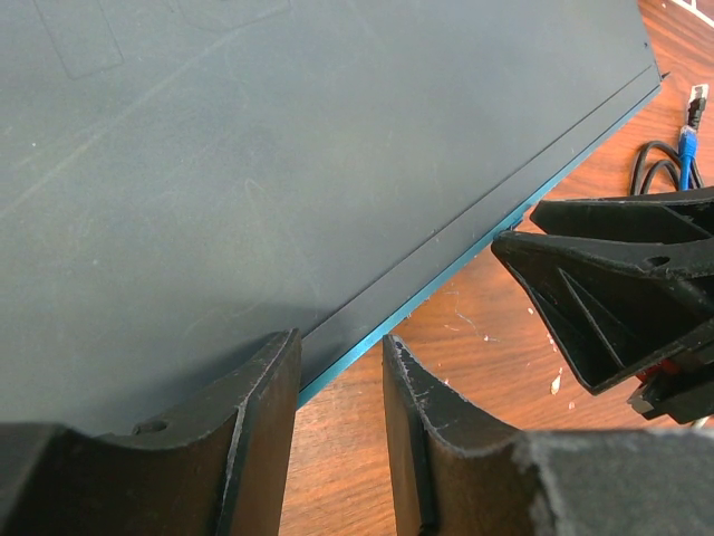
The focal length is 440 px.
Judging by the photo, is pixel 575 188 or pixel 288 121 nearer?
pixel 288 121

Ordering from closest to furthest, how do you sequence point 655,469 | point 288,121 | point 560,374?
point 655,469 → point 288,121 → point 560,374

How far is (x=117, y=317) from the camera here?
0.125 metres

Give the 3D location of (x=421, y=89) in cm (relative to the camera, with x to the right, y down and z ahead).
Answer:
(2.5, -7.8, 18.7)

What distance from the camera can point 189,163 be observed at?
0.445 ft

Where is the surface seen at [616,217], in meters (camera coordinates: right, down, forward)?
(0.112, -0.024, 0.191)

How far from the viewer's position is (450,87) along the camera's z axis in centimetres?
19.6

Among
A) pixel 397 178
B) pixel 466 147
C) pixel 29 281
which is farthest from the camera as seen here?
pixel 466 147

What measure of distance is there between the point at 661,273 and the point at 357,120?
0.389ft

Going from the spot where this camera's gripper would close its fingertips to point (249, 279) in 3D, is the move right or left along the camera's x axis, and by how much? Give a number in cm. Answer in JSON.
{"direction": "left", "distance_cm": 3.0}

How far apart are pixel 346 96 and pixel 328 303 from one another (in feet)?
0.260

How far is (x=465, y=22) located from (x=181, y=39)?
0.437ft

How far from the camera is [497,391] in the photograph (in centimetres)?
26.6

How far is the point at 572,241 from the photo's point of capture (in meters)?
0.175

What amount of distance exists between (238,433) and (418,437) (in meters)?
0.029

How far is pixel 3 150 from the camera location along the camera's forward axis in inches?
4.45

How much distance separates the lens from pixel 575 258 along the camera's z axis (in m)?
0.171

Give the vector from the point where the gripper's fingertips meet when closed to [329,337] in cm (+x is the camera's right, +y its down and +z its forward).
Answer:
(-0.5, 0.0, 1.1)

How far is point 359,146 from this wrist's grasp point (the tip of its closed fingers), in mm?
76

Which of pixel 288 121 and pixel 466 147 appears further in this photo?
pixel 466 147

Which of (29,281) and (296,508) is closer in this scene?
(29,281)

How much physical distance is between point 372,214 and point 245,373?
0.088m

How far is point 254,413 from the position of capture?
8.1 centimetres

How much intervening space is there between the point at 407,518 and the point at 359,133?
5.32 inches

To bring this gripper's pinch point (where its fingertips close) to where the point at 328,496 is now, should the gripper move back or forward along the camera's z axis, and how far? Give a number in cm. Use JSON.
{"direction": "forward", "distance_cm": 5.4}

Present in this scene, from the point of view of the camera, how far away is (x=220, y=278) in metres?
0.140

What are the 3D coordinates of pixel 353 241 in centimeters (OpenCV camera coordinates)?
(-0.4, -1.1, 16.6)
